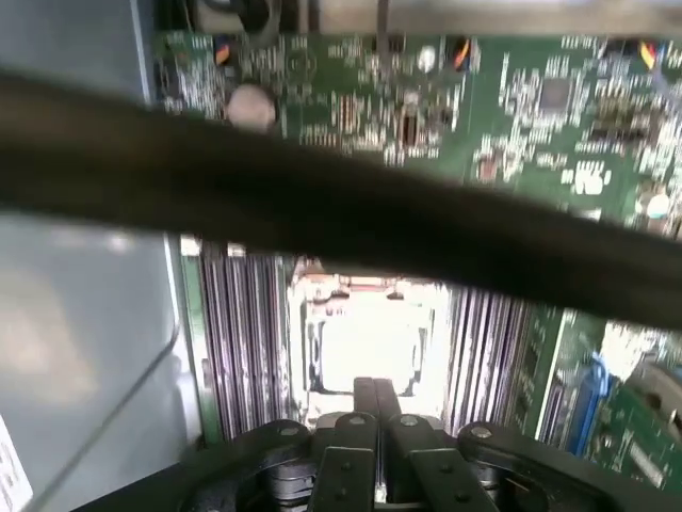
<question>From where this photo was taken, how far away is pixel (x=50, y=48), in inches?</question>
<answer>5 inches</answer>
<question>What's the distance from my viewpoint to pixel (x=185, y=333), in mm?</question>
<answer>211 millimetres</answer>
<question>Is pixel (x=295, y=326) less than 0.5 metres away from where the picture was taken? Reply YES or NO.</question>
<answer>YES</answer>
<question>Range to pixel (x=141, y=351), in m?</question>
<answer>0.17 metres</answer>
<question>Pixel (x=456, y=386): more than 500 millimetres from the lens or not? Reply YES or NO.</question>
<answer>NO</answer>
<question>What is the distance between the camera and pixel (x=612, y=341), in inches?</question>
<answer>8 inches</answer>
